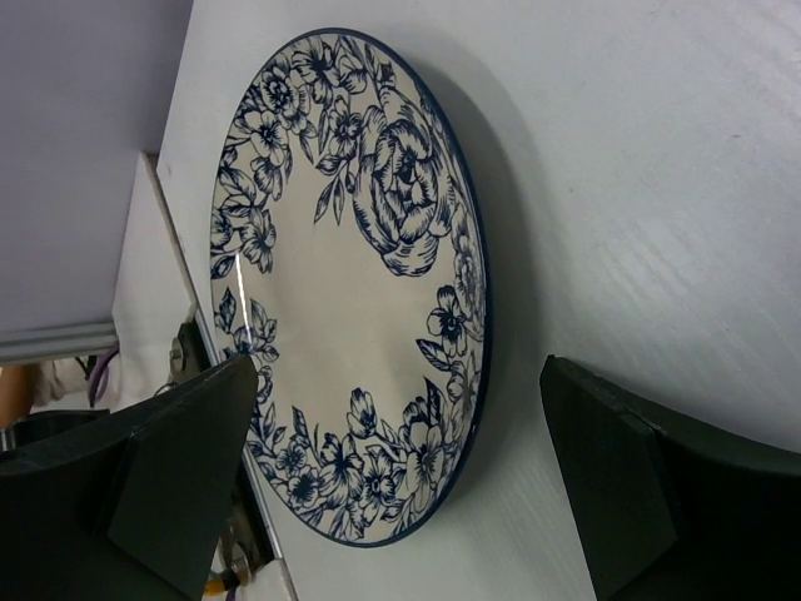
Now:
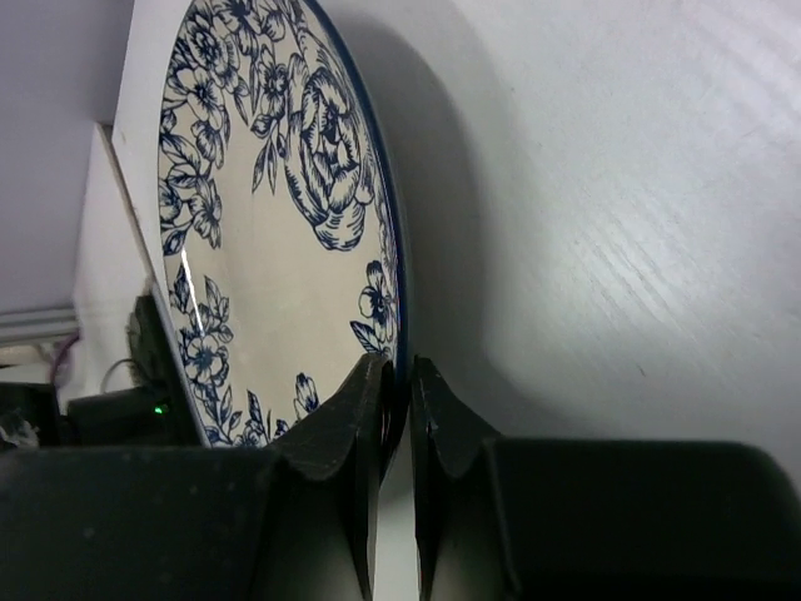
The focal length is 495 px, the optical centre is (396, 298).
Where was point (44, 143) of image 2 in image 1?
[92, 171]
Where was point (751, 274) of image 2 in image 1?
out of view
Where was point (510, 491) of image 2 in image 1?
on the gripper
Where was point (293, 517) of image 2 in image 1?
on the gripper
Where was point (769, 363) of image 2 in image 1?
out of view
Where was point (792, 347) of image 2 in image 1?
out of view
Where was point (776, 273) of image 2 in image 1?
out of view
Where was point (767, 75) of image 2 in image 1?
out of view
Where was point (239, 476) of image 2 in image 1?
on the gripper
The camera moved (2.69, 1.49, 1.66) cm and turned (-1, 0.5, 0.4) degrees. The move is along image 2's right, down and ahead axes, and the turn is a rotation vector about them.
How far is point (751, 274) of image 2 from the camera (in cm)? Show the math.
In image 1: out of view, so can't triangulate
Depth ≈ 8.2 cm
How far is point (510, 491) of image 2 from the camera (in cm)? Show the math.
In image 1: it moves with the camera, so can't triangulate
Depth ≈ 3.4 cm
